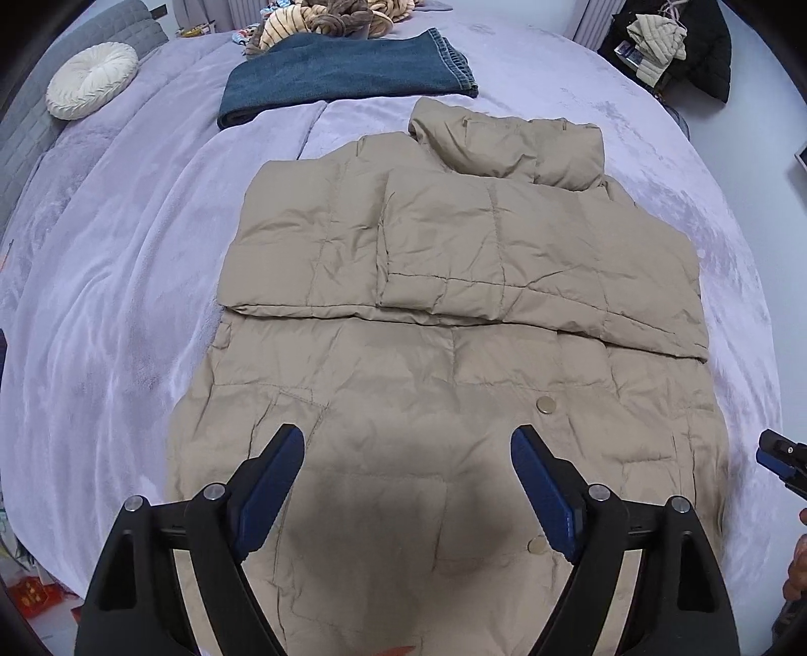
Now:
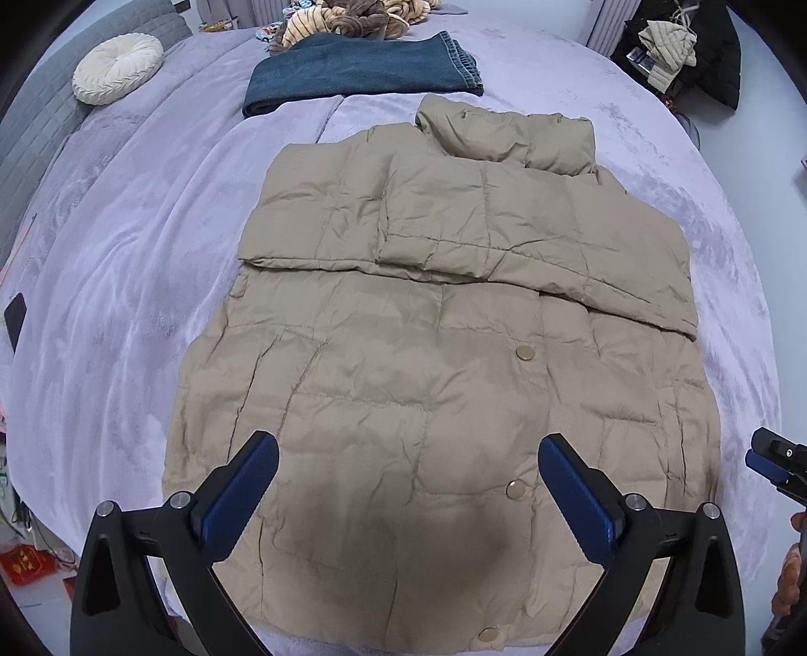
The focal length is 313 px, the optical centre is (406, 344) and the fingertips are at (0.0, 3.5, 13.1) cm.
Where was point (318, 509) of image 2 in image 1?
[337, 580]
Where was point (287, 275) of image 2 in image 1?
[276, 324]
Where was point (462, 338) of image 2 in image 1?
[480, 397]
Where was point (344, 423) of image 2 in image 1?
[358, 500]
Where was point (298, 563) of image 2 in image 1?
[321, 627]
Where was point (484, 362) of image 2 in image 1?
[505, 422]
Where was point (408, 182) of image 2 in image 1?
[408, 207]
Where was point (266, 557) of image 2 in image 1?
[286, 623]
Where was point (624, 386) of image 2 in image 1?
[642, 426]
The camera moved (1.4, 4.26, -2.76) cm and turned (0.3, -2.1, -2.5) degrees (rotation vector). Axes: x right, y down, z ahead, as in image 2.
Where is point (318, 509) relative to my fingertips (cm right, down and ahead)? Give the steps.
Same point in image 1: (337, 580)
Lens distortion: too large to triangulate
Depth ≈ 18.7 cm
Right of the camera ≈ -6.0 cm
Down from the camera ≈ 11.3 cm
Offset = (right, down, depth) - fingertips = (-6.0, 11.3, 18.7) - (0.0, 3.5, 13.1) = (-6.0, 7.8, 5.6) cm
If I closed now, would that point be between the fingertips? no
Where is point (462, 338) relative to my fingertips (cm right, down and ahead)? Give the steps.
Same point in image 1: (480, 397)
Lens distortion: small
Without the rotation = (480, 397) rotated by (-0.3, 2.1, 2.5) degrees = (490, 403)
Shift in y = 403 - 338 = 65 px
Pixels from centre = 403 - 344 = 59 px
Depth = (focal length × move down - pixels from centre × move ahead) / shift = (313 × 4.26 - 59 × (-2.76)) / 65 = (1333.38 - (-162.84)) / 65 = 1496.22 / 65 = 23.0 cm
Right of the camera = (x - centre x) × depth / focal length = (462 - 406) × 23.0 / 313 = 4.1 cm
Down from the camera = (y - centre y) × depth / focal length = (338 - 344) × 23.0 / 313 = -0.4 cm
Offset = (right, down, depth) - fingertips = (4.1, -0.4, 23.0) - (0.0, 3.5, 13.1) = (4.1, -3.9, 9.9) cm
If I closed now, would that point be between the fingertips? no
